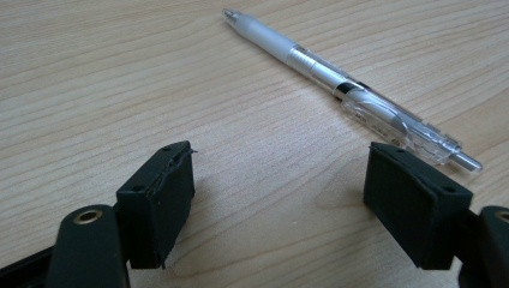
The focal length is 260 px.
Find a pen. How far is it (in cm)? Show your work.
Position in the image: (353, 97)
Opposite edges: (226, 21), (473, 172)
Span in pixels = sqrt((473 - 226)^2 + (172 - 21)^2) = 289 px
Actual span ≈ 14.4 cm
Distance from the camera = focal length * actual span / span in pixels = 260 * 14.4 / 289 = 13.0 cm
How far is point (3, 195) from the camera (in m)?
0.104
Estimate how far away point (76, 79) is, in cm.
13.5
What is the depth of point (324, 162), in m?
0.113
